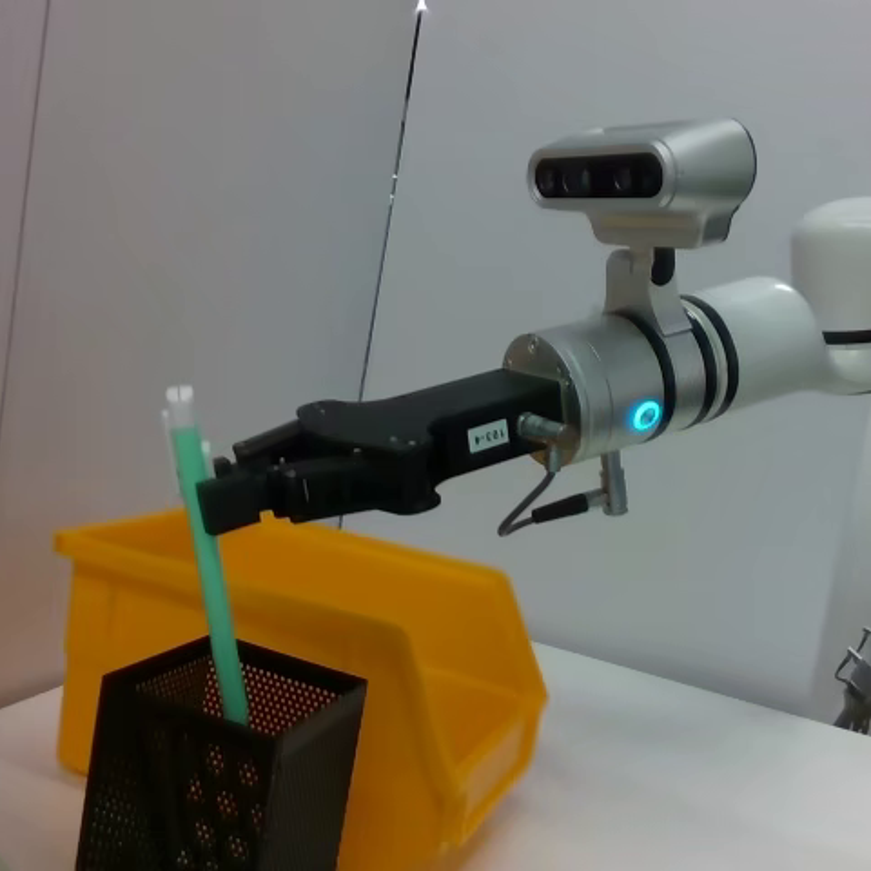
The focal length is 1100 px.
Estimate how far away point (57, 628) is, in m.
0.646
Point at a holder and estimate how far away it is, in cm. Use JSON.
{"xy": [222, 772], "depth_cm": 36.8}
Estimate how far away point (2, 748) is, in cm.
56.1
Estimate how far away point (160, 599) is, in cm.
50.6
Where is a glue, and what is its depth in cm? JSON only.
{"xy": [205, 554], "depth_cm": 39.0}
